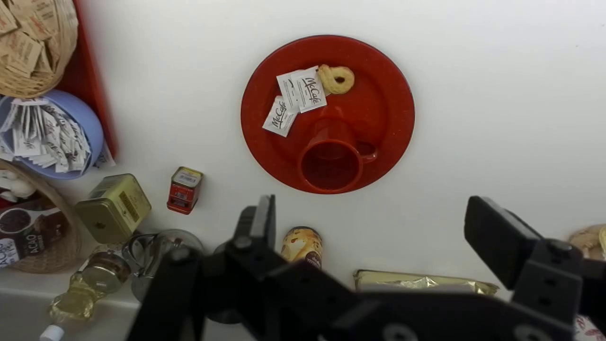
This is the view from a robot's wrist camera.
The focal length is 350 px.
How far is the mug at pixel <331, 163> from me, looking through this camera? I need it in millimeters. Approximately 517 millimeters.
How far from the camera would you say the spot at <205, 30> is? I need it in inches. Approximately 18.3 inches.
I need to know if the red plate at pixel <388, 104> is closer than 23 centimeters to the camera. no
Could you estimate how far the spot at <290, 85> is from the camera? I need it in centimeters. Roughly 47.9 centimeters from the viewpoint.
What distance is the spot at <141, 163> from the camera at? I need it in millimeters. Close to 595 millimeters.
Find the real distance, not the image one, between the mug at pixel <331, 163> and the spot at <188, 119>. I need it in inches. About 9.2 inches, straight-line.
